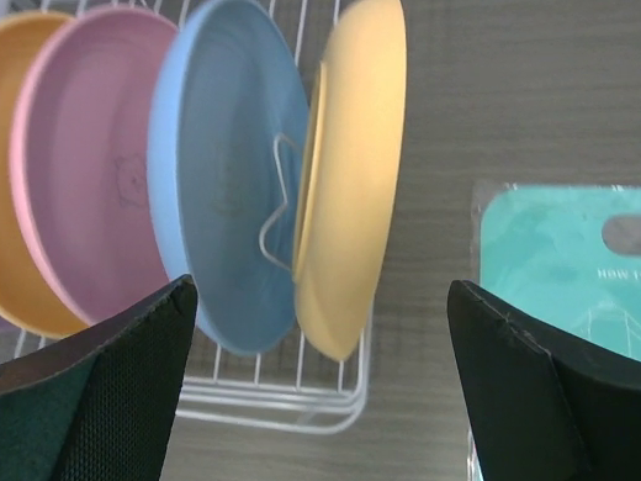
the spot at pixel x=351, y=228 range from camera	0.187 metres
farther of the spot at pixel x=175, y=196 and the spot at pixel x=473, y=271	the spot at pixel x=473, y=271
line length the spot at pixel x=189, y=259 to the spot at pixel x=255, y=387	0.182 metres
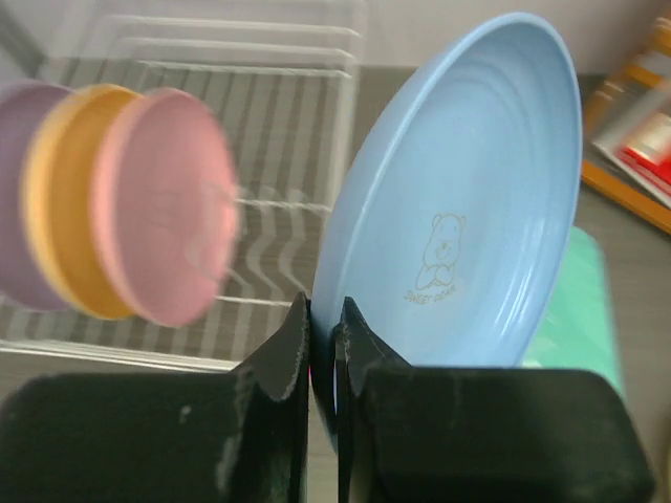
the spot at pixel x=202, y=97 range from camera	0.528 metres
farther of the spot at pixel x=324, y=343 and the spot at pixel x=488, y=78	the spot at pixel x=488, y=78
line length the spot at pixel x=324, y=343 to the spot at pixel x=189, y=187	0.316 metres
